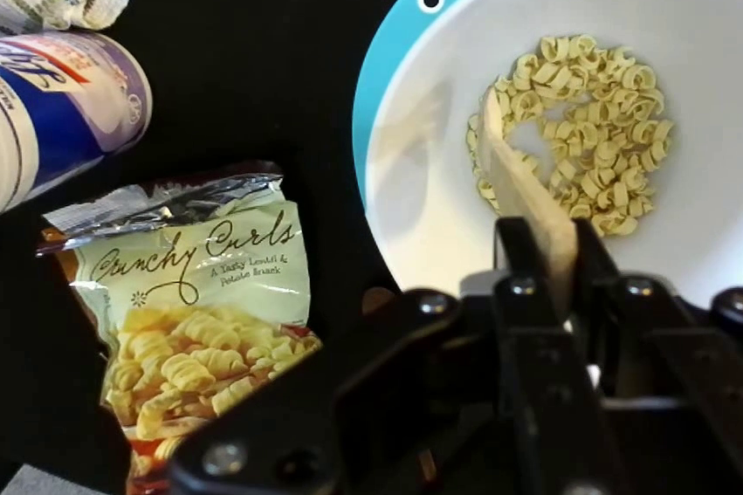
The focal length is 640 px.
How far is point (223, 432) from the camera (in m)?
0.09
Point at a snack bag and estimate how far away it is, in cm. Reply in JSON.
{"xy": [179, 250], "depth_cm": 51.7}
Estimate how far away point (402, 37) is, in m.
0.37
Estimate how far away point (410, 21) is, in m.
0.37
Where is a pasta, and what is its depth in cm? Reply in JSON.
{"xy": [609, 137], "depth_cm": 52.2}
